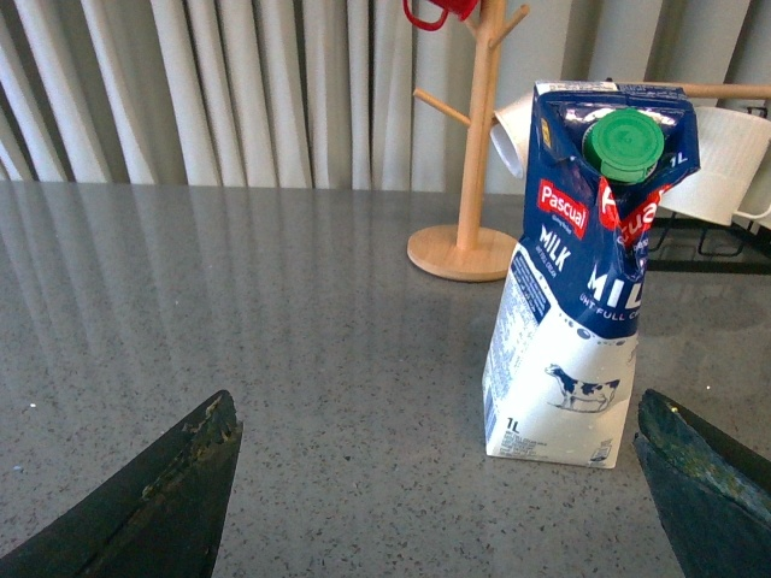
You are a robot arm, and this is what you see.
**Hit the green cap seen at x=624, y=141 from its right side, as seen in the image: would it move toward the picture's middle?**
yes

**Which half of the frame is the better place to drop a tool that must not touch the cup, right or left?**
left

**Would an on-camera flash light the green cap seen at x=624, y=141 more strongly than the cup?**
yes

